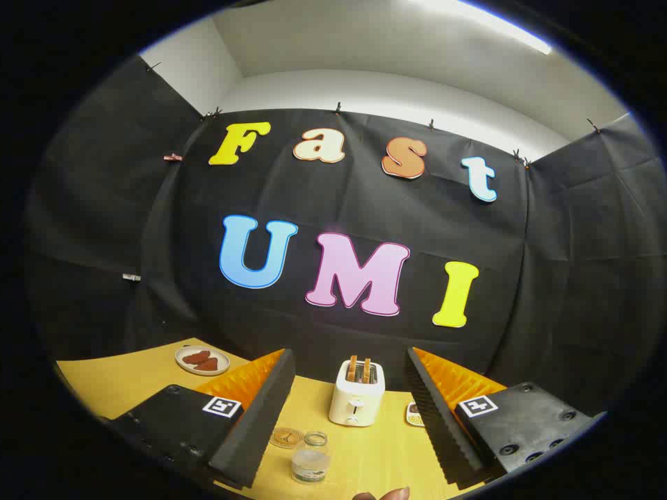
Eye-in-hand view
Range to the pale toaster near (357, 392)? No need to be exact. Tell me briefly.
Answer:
Its depth is about 41 centimetres.
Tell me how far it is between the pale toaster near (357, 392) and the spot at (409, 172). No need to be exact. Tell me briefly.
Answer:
My estimate is 92 centimetres.
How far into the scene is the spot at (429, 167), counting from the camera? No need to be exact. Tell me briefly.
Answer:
Looks like 87 centimetres.
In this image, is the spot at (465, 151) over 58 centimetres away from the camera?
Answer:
Yes
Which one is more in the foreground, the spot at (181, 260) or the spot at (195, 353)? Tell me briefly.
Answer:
The spot at (195, 353) is nearer the lens.
